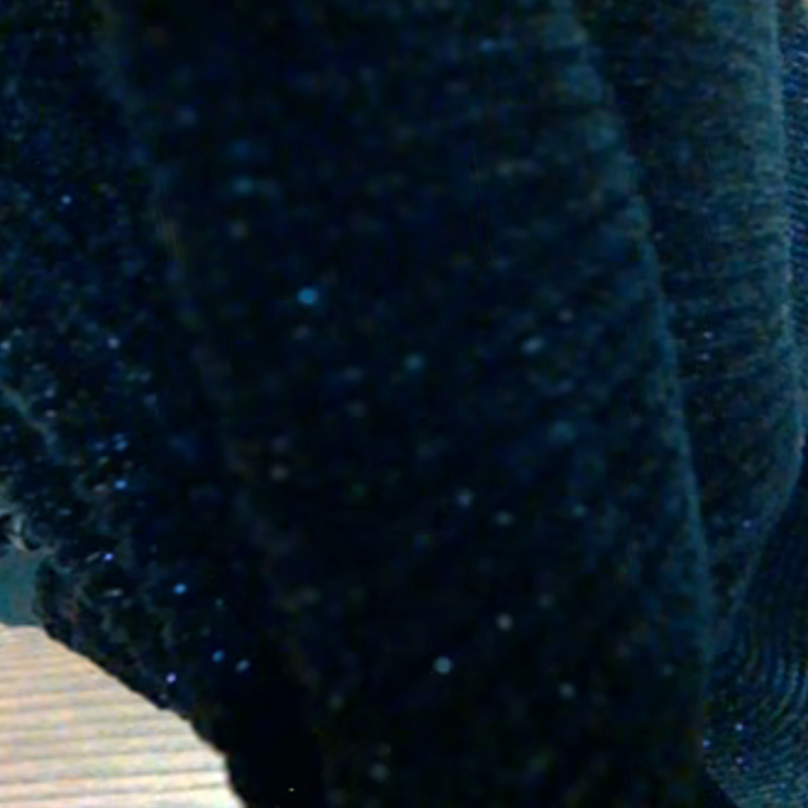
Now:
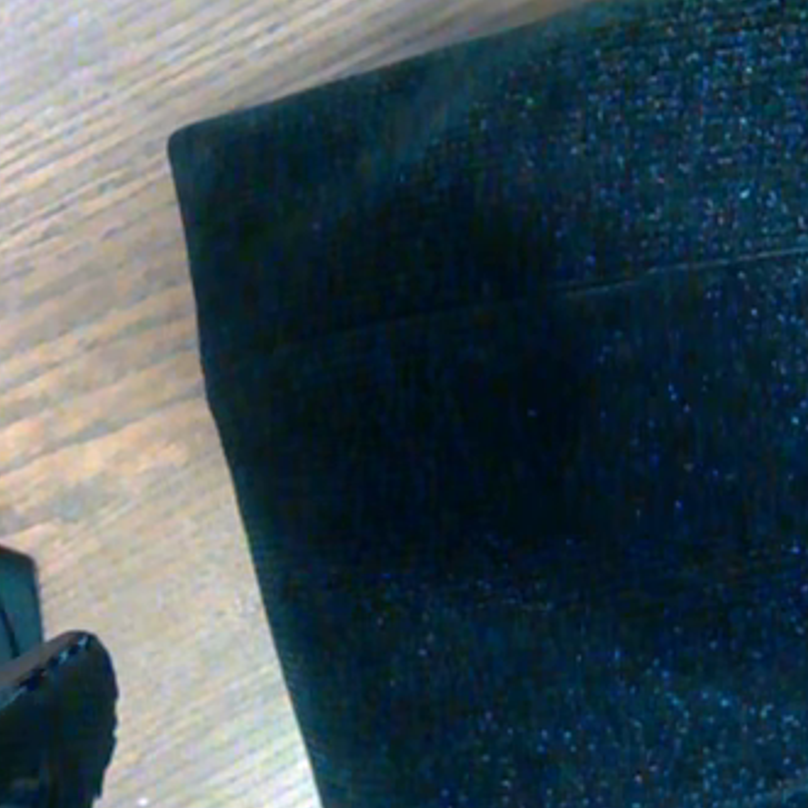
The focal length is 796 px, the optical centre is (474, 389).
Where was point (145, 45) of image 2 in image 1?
out of view
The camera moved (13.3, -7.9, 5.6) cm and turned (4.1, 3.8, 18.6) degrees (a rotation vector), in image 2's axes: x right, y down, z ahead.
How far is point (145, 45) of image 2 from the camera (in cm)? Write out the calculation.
In image 1: out of view, so can't triangulate
Depth by eye ~ 26.3 cm
